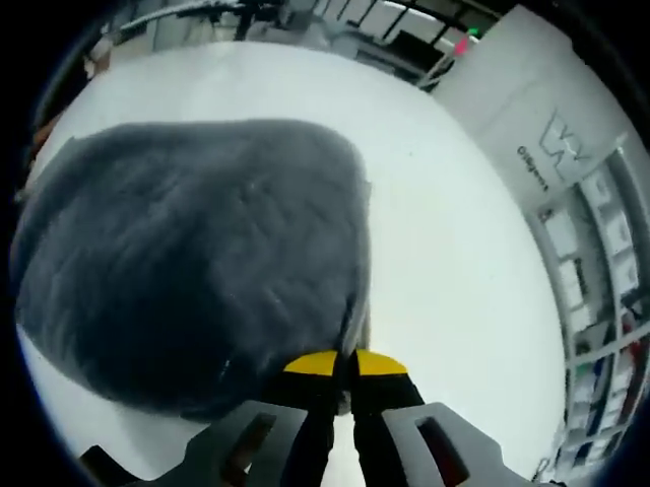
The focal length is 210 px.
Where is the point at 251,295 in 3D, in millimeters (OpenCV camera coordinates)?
(-49, 24, 113)

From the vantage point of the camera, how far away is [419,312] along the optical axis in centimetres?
16.6

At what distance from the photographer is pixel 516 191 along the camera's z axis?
1.63 meters

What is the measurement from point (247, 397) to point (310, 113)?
283 millimetres

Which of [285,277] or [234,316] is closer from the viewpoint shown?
[234,316]

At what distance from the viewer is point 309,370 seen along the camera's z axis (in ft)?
0.27

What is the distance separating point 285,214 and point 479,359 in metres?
0.24

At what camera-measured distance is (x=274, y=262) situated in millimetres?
127

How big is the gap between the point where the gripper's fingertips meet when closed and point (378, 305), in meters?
0.03

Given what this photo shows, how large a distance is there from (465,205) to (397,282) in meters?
0.23

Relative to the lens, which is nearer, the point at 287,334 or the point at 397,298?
the point at 287,334

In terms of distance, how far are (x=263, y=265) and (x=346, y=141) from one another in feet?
0.56

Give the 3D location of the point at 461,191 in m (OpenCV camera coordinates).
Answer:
(0.208, -0.105, 0.312)

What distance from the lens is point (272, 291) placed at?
0.12 metres

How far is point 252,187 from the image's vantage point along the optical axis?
0.14 meters

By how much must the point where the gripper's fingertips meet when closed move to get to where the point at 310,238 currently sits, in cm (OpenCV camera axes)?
(-3.0, -6.5, 1.6)

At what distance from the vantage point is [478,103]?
1480 mm

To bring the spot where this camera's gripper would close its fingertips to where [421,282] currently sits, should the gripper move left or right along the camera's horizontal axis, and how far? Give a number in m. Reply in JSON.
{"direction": "right", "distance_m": 0.063}

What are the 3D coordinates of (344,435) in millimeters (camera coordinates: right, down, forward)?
(4, 116, 100)

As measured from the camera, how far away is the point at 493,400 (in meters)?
0.16

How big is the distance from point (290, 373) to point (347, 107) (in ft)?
1.10

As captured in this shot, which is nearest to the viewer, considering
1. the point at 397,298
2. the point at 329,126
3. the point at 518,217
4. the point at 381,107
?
the point at 397,298

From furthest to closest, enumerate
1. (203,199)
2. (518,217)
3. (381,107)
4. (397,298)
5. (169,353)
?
1. (518,217)
2. (381,107)
3. (397,298)
4. (203,199)
5. (169,353)

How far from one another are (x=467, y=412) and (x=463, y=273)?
15.8 cm

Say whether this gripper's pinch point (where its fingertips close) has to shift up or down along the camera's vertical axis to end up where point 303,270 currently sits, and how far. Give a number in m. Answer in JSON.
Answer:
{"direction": "up", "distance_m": 0.045}

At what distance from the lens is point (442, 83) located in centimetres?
163.4

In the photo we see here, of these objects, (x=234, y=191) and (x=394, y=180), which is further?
(x=394, y=180)
